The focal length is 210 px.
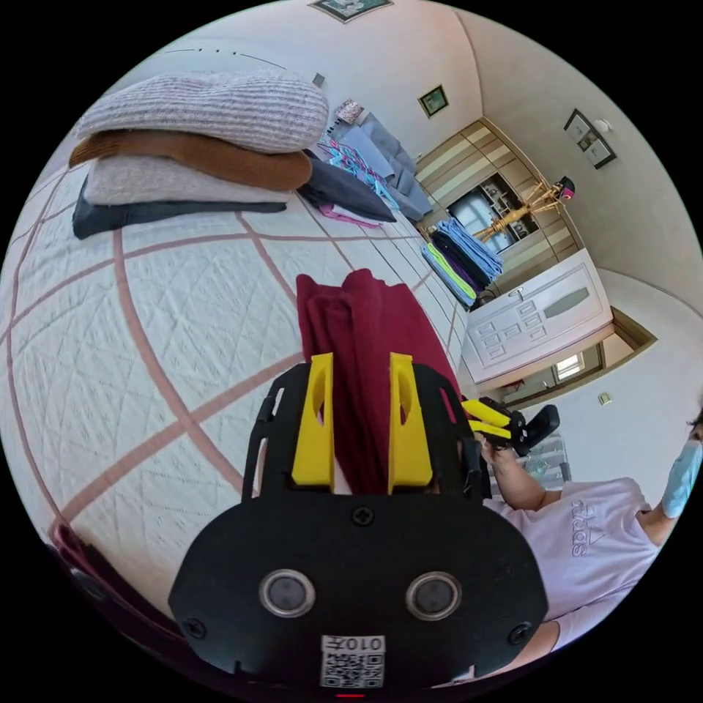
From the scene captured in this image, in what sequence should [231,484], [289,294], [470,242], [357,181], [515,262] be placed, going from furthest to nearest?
[515,262] → [470,242] → [357,181] → [289,294] → [231,484]

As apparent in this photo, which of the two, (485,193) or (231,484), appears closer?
(231,484)

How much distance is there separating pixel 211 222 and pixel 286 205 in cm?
21.1

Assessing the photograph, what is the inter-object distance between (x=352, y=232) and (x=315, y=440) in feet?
1.999

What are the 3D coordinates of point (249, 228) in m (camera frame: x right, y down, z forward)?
(-0.179, -0.223, 0.283)

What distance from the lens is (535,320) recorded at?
2.037m

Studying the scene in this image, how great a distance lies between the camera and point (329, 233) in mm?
446

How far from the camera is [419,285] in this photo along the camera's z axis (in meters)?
0.714

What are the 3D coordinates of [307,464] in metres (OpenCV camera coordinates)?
(-0.016, 0.038, 0.067)

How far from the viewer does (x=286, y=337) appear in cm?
26.2

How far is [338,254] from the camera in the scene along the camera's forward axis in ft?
1.421

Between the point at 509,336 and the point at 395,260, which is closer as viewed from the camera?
the point at 395,260

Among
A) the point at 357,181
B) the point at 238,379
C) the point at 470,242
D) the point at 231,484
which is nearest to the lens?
the point at 231,484

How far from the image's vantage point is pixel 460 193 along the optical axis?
296.7 cm

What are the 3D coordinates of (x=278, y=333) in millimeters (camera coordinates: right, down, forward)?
(-98, -33, 256)

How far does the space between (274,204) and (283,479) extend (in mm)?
452

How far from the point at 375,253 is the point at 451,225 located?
63.6 cm

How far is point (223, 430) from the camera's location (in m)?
0.170

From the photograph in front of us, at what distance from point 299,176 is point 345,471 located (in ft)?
1.577

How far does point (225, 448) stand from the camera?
0.163m

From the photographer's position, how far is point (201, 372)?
0.576 feet

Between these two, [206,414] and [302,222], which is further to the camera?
[302,222]

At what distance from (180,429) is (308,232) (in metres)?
0.427
